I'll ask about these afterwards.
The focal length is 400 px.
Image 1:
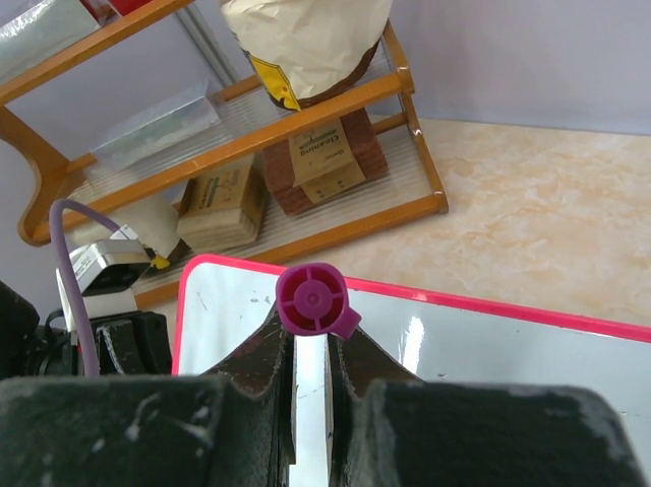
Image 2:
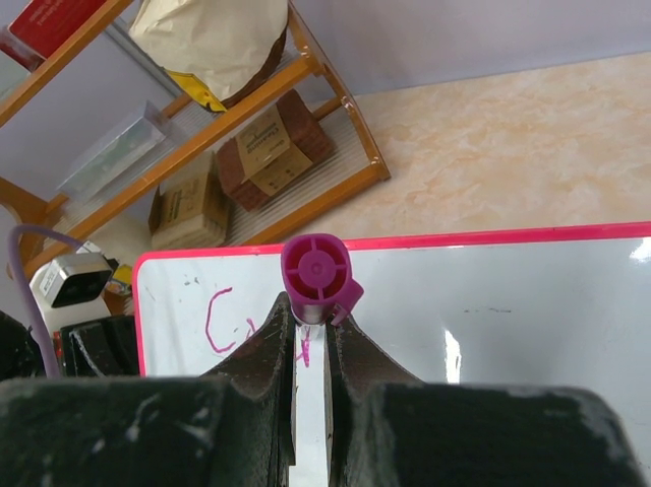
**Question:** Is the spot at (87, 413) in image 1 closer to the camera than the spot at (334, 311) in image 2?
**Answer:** yes

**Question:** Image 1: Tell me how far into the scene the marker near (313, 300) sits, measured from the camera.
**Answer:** about 9.5 cm

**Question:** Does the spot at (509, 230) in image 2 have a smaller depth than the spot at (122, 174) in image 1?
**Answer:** yes

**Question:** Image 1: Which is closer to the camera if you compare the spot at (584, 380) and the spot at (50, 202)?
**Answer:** the spot at (584, 380)

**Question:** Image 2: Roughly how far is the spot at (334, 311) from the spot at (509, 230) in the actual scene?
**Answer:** about 10.2 cm

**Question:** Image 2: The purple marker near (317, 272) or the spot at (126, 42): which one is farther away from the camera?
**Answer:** the spot at (126, 42)

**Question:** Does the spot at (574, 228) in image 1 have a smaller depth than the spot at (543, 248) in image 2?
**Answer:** no

